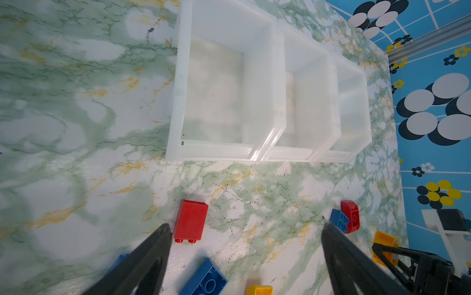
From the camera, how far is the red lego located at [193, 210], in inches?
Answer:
7.9 in
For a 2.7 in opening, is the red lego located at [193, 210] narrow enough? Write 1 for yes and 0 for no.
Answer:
1
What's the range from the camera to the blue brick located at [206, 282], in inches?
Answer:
7.6 in
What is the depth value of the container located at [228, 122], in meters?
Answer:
0.252 m
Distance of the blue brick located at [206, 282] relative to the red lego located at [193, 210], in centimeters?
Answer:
7.8 cm
